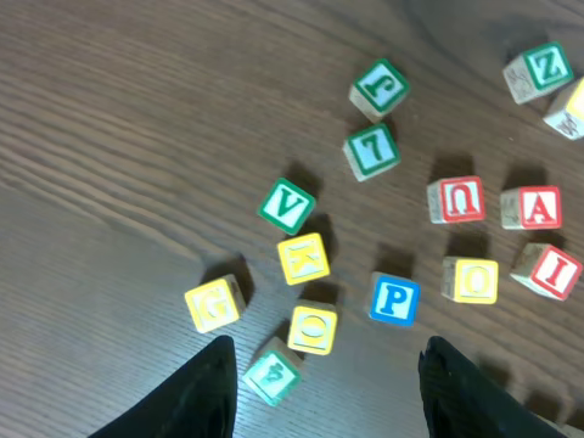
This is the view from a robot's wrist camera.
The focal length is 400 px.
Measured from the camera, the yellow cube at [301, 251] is 27.1 cm away.
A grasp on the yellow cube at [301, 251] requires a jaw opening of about 3.1 cm.
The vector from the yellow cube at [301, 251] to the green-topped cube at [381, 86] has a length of 12.8 cm.
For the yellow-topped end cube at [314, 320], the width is 3.1 cm.
